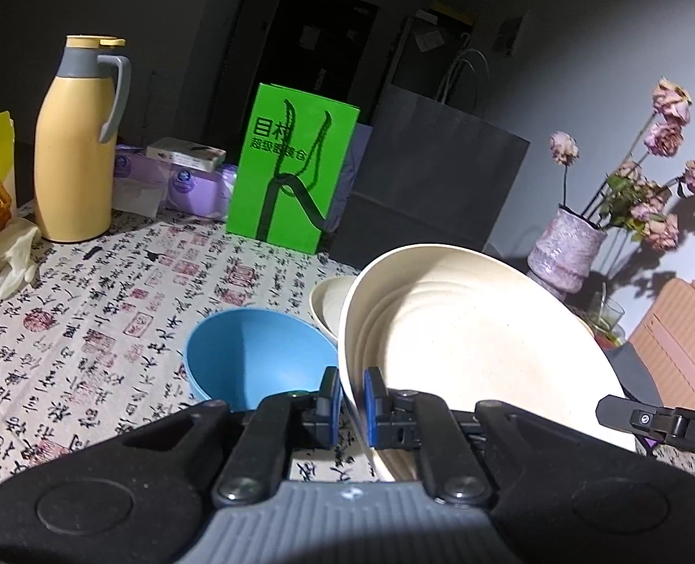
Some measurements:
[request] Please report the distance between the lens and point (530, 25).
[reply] About 1.694 m.
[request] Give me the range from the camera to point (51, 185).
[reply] About 0.431 m.
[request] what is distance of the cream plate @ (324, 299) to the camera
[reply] About 0.586 m.
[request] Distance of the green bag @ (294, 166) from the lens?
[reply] About 0.631 m.
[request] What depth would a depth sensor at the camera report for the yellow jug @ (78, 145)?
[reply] About 0.423 m.
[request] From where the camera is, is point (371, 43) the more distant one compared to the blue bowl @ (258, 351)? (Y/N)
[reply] Y.
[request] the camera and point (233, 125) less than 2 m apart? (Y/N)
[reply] N.
